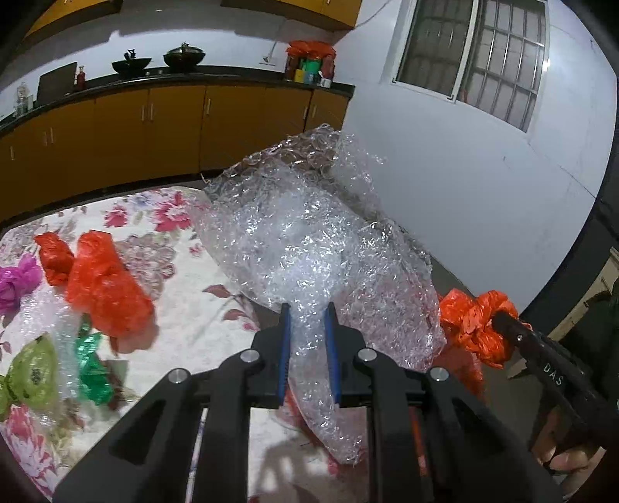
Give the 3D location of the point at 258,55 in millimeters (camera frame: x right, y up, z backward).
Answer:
(-437, 1749, -1525)

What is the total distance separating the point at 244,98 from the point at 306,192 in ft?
5.28

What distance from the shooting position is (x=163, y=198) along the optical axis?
0.38 meters

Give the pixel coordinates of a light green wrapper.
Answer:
[31,372]

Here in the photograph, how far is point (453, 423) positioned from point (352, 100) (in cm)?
214.0

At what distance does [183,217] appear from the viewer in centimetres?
35.7

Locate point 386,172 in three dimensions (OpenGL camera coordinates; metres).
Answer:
(0.575, 0.592, -1.614)

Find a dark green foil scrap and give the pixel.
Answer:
(91, 362)

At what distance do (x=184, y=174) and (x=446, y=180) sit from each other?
5.730 feet

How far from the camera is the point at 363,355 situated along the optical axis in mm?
76

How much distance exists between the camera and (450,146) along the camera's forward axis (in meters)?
1.15

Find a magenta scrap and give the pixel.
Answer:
[19,279]

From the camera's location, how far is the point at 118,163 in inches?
43.46

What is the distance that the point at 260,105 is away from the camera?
55.65 inches

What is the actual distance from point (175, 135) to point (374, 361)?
1.67 meters

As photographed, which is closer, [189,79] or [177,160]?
[189,79]

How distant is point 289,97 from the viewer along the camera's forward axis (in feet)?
4.81

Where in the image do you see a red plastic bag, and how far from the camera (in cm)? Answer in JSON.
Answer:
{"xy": [105, 286], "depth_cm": 15.2}

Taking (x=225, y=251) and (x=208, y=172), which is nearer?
(x=225, y=251)

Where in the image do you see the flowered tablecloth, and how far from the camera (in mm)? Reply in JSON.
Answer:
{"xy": [194, 310], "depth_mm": 235}

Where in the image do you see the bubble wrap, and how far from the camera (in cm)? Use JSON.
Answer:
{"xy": [310, 248], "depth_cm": 13.5}

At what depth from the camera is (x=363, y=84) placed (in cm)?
154.3

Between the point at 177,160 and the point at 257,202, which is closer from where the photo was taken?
the point at 257,202
